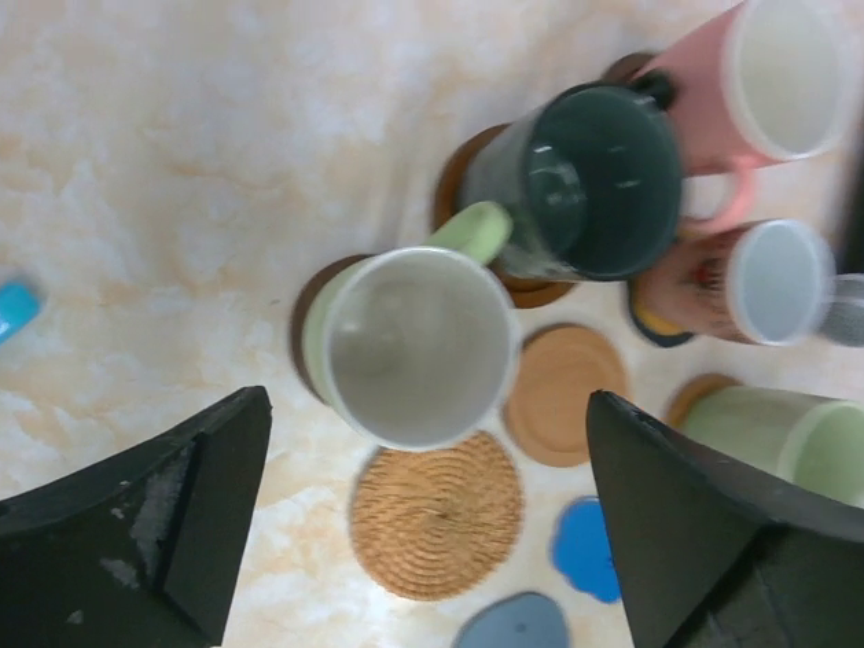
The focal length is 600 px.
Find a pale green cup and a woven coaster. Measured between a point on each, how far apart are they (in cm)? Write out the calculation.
Pale green cup: pixel (815, 459), depth ≈ 37.5 cm
Woven coaster: pixel (436, 518), depth ≈ 35.0 cm
Offset in the image plane ≈ 24.4 cm
Depth offset = 37.5 − 35.0 = 2.5 cm
Straight-line distance = √(offset in the image plane² + depth offset²) = √(24.4² + 2.5²) = 24.5 cm
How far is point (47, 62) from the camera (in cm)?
28.1
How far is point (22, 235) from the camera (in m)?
0.281
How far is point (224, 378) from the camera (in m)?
0.314
